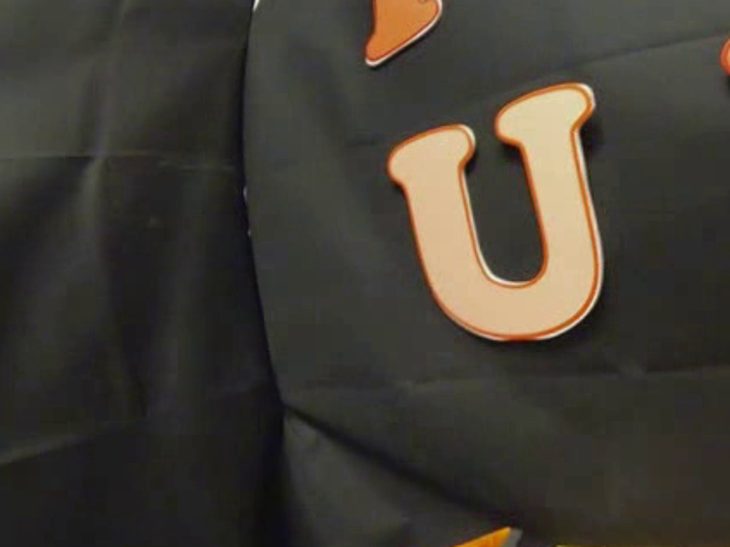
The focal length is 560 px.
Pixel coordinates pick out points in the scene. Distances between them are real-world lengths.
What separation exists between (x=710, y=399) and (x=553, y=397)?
0.211m

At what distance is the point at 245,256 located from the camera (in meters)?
1.060

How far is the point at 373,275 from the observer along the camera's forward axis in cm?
89.4

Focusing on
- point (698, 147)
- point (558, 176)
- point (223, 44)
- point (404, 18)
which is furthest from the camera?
point (223, 44)

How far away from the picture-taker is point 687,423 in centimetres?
54.4

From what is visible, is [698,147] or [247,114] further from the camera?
[247,114]

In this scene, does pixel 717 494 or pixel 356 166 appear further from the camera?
pixel 356 166

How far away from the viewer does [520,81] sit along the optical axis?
2.220ft

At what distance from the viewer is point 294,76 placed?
40.93 inches

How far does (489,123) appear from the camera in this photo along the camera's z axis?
716mm

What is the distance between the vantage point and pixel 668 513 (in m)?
0.594

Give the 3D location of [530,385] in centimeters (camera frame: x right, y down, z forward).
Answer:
(21.5, 17.0, 69.8)

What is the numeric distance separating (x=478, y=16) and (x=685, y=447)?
2.422 ft

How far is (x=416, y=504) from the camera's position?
0.900 m

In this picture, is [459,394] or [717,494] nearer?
[717,494]

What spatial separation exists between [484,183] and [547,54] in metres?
0.214

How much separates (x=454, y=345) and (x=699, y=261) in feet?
1.253

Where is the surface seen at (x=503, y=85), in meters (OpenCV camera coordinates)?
(0.166, -0.289, 0.698)

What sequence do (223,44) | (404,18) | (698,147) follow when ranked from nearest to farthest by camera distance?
(698,147) < (404,18) < (223,44)

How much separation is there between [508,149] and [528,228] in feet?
0.409

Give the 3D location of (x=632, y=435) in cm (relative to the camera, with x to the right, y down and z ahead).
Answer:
(31.8, 23.5, 60.1)

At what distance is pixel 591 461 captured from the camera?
2.146 feet

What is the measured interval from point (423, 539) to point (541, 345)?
0.494 metres
